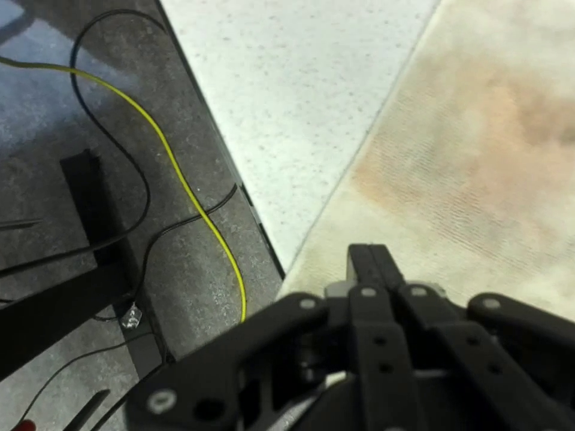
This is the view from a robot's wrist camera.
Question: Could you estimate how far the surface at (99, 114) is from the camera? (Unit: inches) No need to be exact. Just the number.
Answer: 43

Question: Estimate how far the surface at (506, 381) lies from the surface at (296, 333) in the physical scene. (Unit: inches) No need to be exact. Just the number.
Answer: 2

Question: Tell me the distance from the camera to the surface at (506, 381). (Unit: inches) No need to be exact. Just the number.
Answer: 3

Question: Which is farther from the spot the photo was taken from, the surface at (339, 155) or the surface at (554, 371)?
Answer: surface at (339, 155)

